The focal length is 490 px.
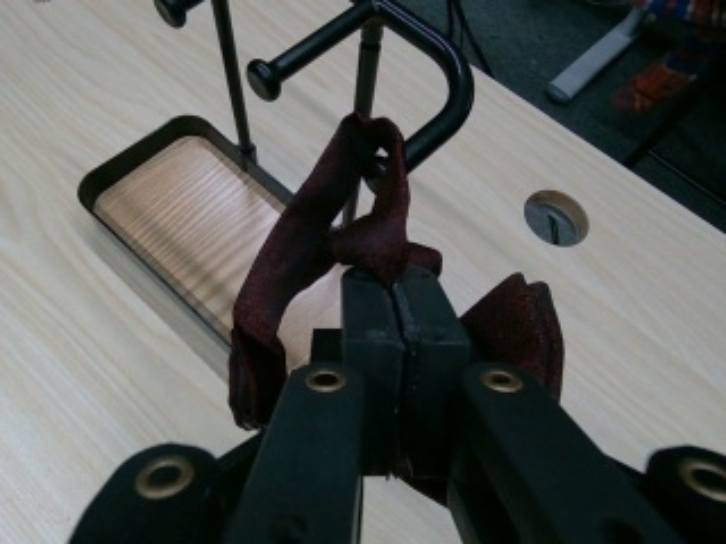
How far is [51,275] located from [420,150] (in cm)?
27.9

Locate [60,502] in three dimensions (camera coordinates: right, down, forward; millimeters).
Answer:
(-160, 121, 251)

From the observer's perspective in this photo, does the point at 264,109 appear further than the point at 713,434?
Yes

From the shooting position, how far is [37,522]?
0.246 m

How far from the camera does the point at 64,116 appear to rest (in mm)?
360

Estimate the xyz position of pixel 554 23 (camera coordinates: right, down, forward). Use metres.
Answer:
(0.592, -0.770, 1.545)

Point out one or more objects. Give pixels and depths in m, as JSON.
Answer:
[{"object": "black rack", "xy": [459, 89], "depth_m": 0.147}]

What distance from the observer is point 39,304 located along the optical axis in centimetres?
29.6

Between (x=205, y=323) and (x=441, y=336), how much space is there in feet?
0.726

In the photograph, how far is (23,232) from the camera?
0.315 meters

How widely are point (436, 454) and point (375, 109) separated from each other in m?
0.356

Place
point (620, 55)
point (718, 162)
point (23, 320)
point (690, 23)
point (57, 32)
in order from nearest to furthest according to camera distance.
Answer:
point (23, 320)
point (57, 32)
point (690, 23)
point (718, 162)
point (620, 55)

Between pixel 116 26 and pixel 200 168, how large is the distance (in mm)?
178

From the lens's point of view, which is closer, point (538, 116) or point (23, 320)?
point (23, 320)

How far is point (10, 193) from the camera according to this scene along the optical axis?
1.070ft

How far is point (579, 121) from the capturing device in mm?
1363

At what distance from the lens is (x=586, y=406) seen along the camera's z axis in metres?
0.312

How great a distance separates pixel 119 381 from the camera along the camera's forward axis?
0.282 m
